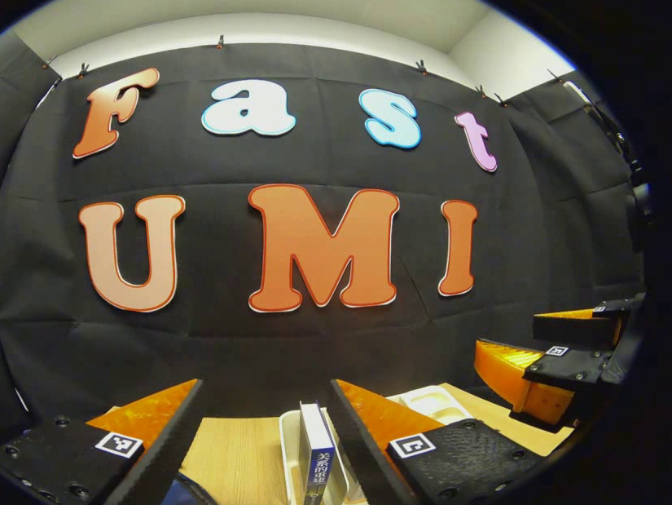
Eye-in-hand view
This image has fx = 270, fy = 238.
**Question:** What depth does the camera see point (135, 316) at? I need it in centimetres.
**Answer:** Estimated at 47.6cm.

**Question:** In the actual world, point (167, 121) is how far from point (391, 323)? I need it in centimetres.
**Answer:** ~85.8cm

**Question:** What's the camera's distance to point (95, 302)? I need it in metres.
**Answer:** It's about 0.437m away.

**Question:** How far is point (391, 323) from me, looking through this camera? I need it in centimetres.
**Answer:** 68.6cm.

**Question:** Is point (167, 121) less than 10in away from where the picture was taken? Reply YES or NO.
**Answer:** NO.

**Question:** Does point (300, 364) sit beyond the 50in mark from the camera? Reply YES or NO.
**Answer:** NO.

